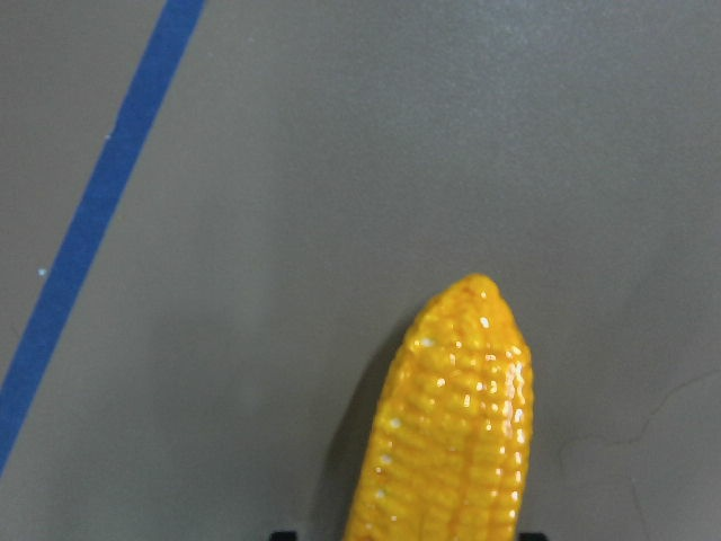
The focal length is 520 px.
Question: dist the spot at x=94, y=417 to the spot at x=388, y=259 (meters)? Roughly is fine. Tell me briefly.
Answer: The straight-line distance between the spot at x=94, y=417 and the spot at x=388, y=259 is 0.10 m.

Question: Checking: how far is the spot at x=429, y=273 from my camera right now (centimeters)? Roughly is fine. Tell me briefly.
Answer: Relative to the camera, the spot at x=429, y=273 sits at a depth of 15 cm.

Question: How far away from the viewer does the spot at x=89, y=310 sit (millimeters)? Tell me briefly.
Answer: From where the picture was taken, the spot at x=89, y=310 is about 152 mm away.

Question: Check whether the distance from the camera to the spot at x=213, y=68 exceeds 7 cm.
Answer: Yep

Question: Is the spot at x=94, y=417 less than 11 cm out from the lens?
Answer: Nope

